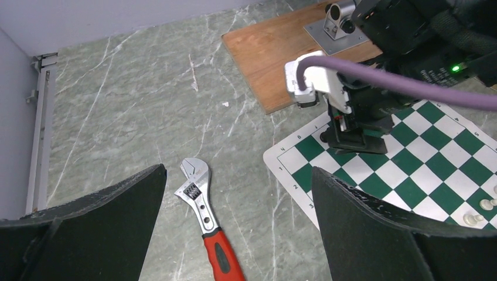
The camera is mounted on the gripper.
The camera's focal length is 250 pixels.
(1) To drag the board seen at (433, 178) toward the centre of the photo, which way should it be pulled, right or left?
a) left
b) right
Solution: a) left
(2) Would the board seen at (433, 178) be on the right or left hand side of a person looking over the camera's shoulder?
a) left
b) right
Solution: b) right
